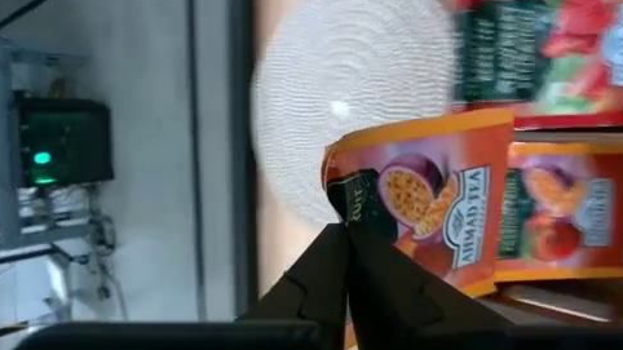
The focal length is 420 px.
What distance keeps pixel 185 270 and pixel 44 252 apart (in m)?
1.476

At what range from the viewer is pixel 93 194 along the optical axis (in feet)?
8.865

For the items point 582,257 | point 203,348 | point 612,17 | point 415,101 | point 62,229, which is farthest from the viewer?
point 62,229

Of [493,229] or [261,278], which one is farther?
[261,278]

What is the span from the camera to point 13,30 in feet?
11.504

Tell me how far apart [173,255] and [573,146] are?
2.137 m

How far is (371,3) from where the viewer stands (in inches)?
11.00

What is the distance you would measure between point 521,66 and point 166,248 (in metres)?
2.196

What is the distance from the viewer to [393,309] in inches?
2.56

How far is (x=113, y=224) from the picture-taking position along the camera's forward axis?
2.557m

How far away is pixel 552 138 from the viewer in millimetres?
176

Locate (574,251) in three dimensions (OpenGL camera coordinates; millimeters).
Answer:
(119, -34, -188)

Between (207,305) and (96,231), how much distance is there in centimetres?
120.8

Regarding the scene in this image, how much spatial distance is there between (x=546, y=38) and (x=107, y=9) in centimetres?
269.3

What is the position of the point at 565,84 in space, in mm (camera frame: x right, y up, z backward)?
(103, 37, -169)

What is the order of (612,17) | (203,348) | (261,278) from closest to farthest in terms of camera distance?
(203,348) → (612,17) → (261,278)

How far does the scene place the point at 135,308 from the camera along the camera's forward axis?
2456 mm

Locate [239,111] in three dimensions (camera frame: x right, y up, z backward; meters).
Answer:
(-0.064, 0.056, -0.370)

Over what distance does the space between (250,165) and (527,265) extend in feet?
0.818

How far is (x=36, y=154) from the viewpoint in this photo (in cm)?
225.1

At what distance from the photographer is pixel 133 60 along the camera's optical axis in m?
2.210

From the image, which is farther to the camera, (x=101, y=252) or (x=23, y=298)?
(x=23, y=298)

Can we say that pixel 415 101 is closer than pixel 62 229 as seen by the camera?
Yes
